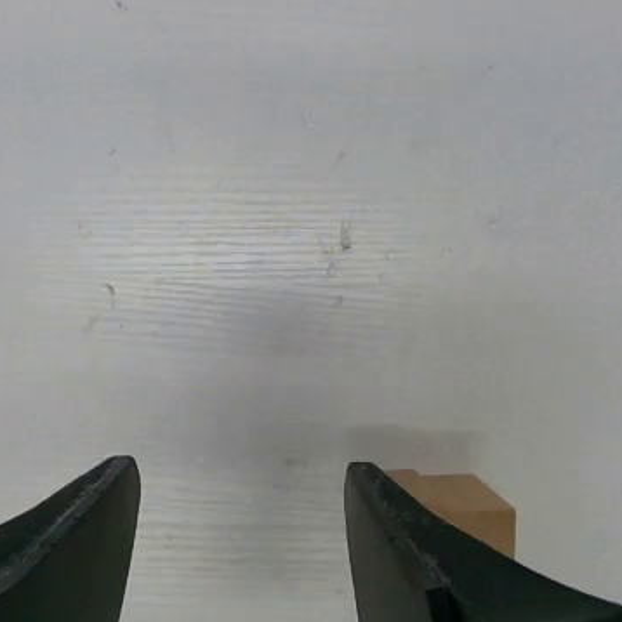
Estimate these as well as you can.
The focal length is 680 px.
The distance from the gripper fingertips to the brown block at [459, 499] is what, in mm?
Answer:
It measures 126 millimetres.
